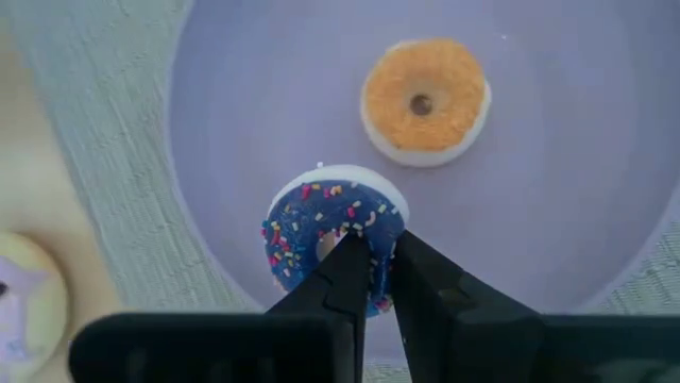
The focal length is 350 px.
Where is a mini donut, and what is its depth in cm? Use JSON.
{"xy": [426, 92], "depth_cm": 13.0}
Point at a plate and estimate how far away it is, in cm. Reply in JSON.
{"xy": [542, 211], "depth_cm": 14.0}
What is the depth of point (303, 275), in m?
0.10
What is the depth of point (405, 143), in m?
0.13
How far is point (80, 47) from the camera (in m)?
0.19
